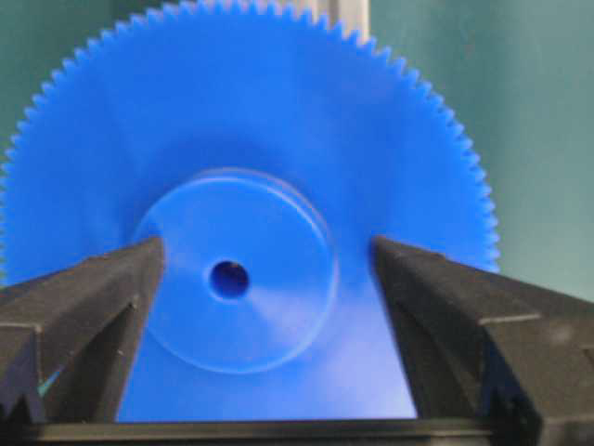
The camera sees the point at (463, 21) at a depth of 24.5 centimeters.
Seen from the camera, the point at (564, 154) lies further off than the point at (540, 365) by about 17.1 centimeters.
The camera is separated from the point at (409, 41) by 24.8 centimeters.
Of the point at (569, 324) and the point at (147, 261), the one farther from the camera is the point at (147, 261).
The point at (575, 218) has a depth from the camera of 26.7 centimeters.
